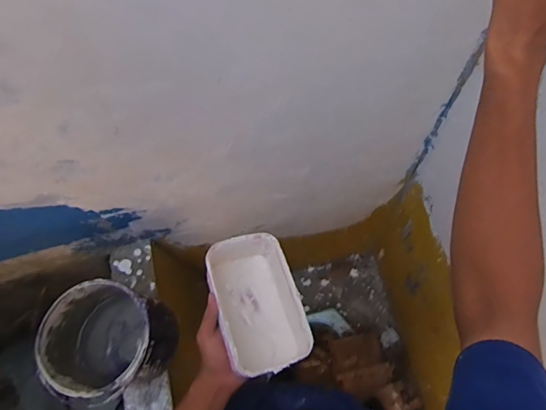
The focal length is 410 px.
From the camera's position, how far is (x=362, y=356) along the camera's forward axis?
4.760 feet

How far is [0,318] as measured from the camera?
133.5 centimetres

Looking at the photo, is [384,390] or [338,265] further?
[338,265]

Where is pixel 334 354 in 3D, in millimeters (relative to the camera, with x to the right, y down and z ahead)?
(231, 554, 1499)

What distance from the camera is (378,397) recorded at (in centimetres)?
135.4

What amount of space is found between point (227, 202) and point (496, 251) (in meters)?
0.57

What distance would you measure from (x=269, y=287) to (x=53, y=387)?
37.5cm

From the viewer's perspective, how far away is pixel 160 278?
0.92 meters

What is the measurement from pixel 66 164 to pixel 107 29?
26.0 cm

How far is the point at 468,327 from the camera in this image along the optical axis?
1.139 feet

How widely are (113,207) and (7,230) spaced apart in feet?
0.84

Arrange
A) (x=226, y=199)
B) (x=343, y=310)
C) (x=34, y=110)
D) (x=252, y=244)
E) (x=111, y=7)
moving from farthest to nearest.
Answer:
(x=343, y=310) → (x=226, y=199) → (x=252, y=244) → (x=34, y=110) → (x=111, y=7)

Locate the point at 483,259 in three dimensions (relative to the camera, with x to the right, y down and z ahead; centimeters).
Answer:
(18.2, 4.8, 33.8)

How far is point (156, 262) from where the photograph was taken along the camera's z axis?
926 millimetres

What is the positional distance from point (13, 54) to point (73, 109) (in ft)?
0.32

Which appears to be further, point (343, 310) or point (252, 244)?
point (343, 310)

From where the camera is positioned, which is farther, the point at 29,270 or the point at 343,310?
the point at 343,310

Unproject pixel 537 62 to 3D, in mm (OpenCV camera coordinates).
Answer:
(203, -109, 296)

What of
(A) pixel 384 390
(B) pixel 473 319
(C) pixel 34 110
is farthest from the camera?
(A) pixel 384 390

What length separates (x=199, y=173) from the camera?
27.43 inches

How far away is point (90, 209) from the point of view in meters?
0.75

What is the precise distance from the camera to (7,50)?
1.315 ft

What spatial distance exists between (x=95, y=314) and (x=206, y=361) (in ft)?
1.22
